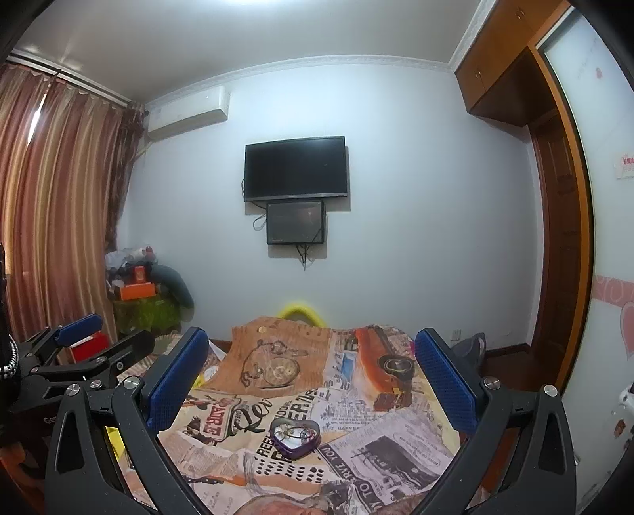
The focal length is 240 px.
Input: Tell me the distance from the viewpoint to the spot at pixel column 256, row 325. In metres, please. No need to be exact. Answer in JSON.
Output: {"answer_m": 1.0}
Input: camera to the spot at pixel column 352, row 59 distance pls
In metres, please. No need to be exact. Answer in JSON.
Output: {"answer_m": 1.5}
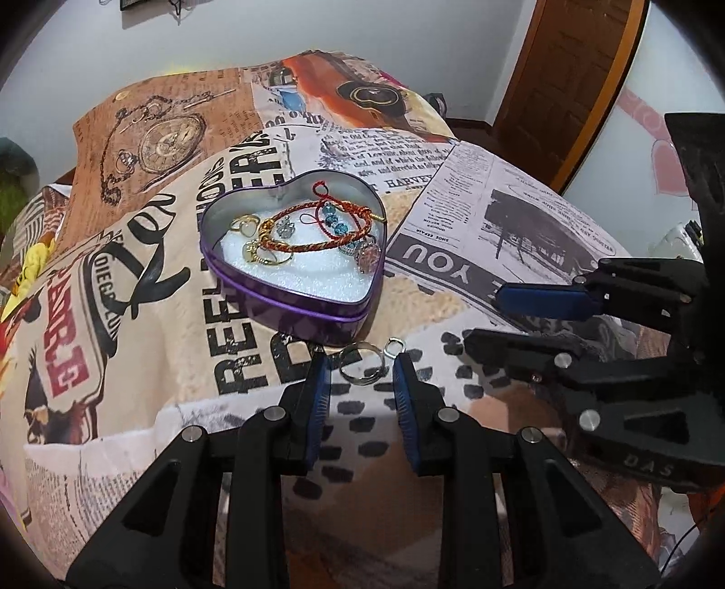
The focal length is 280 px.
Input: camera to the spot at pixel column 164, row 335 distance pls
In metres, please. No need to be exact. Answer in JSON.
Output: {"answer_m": 0.1}
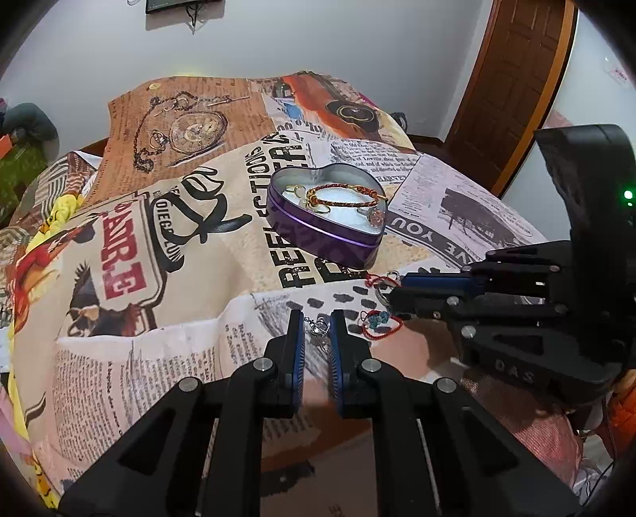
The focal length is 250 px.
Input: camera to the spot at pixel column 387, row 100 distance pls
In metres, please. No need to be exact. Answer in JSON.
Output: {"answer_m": 1.5}
